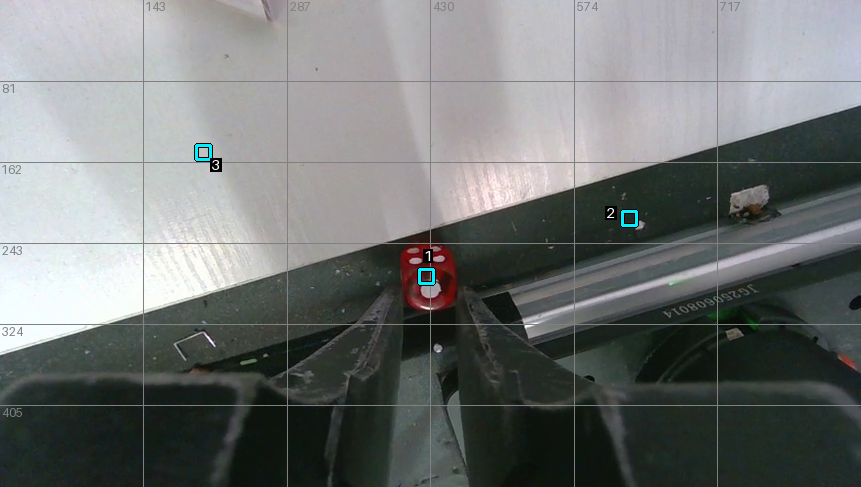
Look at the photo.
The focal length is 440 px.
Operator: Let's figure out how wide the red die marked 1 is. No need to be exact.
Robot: 0.02 metres
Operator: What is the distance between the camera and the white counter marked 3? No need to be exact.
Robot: 0.12 metres
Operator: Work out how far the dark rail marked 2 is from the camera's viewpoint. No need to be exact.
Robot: 0.16 metres
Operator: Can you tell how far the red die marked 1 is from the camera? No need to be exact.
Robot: 0.14 metres
